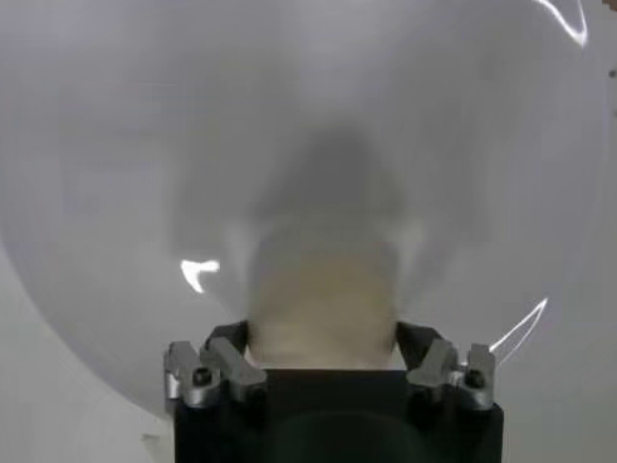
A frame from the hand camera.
Q1. How do the surface at x=583, y=417 and the surface at x=120, y=78 compare, which is closer to the camera? Answer in a sentence.
A1. The surface at x=120, y=78 is closest.

Q2. what is distance of the surface at x=27, y=136 to the camera
Tell me briefly.
A2. About 20.5 cm from the camera.

Q3. If I'm looking through this camera, how far away is the surface at x=205, y=283? Tell me briefly.
A3. About 23.5 cm from the camera.

Q4. Give me the direct distance from the surface at x=205, y=283 to the surface at x=583, y=417. Tell me briefly.
A4. ~25.9 cm

Q5. is the surface at x=572, y=53 further away than 40 cm from cam
Write 1 for yes and 0 for no.
A5. 0

Q6. Along the viewing direction, how far away is the surface at x=357, y=78? Answer in a sentence.
A6. It's roughly 22.7 cm from the lens.

Q7. The surface at x=600, y=193 — depth? Tell me briefly.
A7. 24.9 cm, roughly.

